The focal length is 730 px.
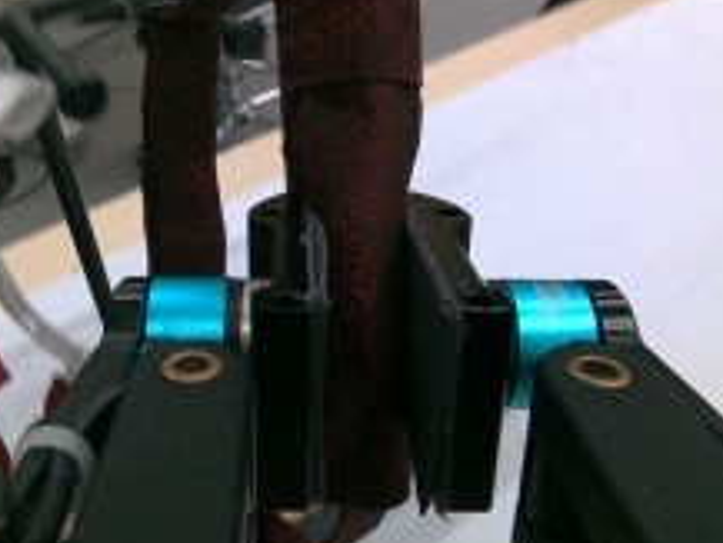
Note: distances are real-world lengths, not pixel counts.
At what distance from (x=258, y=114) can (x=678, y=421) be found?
1.590 m

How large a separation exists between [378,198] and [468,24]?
204.1 cm

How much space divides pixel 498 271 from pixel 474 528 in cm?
13.9

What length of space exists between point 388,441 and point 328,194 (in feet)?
0.109

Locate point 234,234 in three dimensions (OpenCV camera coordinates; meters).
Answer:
(-0.072, -0.021, 0.405)

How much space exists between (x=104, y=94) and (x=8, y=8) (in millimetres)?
50

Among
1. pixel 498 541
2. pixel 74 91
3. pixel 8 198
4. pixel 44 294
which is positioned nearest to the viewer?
pixel 74 91

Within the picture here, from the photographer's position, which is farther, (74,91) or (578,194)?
(578,194)

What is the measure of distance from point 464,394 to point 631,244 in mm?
341

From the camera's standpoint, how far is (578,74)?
52.1 centimetres

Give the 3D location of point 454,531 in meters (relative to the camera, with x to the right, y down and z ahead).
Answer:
(0.034, 0.097, 0.283)

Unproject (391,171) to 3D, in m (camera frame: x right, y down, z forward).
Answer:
(0.004, -0.013, 0.092)

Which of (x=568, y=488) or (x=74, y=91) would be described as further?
(x=74, y=91)

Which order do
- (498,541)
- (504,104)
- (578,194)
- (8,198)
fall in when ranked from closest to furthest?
(498,541), (578,194), (504,104), (8,198)

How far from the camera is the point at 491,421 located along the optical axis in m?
0.082

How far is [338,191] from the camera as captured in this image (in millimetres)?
91

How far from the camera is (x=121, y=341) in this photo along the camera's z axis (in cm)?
8.0

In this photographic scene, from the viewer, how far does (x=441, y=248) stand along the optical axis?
91 mm

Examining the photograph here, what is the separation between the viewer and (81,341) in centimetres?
34.7

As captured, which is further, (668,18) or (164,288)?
(668,18)

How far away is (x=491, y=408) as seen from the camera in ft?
0.268

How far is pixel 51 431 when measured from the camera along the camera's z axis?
0.065 metres

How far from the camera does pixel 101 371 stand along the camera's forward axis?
75mm
